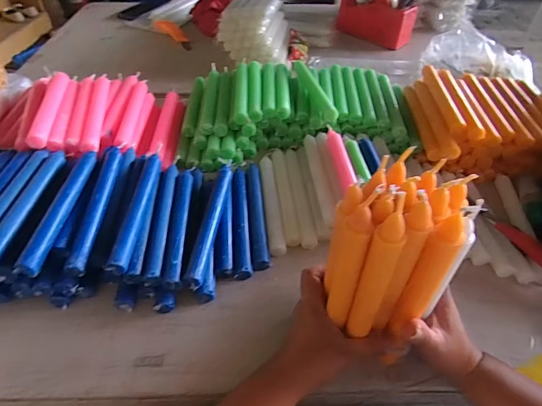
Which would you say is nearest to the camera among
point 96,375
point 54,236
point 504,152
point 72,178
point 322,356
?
point 322,356

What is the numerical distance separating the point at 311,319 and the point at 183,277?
0.518 ft

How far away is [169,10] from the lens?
3.600ft

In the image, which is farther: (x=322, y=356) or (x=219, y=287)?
(x=219, y=287)

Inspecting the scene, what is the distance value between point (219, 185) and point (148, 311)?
0.19 metres

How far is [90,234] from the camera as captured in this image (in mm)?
445

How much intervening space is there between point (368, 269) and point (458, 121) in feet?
1.25

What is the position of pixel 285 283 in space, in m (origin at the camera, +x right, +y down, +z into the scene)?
(0.018, 0.101, 0.461)

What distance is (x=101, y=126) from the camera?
1.939ft

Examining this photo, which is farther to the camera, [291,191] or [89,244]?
[291,191]

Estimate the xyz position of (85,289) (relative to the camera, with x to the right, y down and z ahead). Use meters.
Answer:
(-0.223, 0.105, 0.442)

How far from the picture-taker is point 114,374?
38.9cm

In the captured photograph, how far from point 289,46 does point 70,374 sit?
31.23 inches

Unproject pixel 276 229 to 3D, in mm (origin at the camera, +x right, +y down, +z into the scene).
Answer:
(8, 36, 507)

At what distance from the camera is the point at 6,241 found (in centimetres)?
42.0

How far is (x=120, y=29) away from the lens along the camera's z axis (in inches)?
40.21

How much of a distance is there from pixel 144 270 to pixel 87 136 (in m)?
0.26

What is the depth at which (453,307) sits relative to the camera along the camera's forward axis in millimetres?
356

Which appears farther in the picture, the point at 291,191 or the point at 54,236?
the point at 291,191

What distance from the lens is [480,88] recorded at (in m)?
0.67

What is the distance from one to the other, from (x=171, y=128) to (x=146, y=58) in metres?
0.36

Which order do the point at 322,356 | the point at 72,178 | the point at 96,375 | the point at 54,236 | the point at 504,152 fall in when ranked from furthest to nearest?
the point at 504,152
the point at 72,178
the point at 54,236
the point at 96,375
the point at 322,356

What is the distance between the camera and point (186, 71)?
35.38 inches
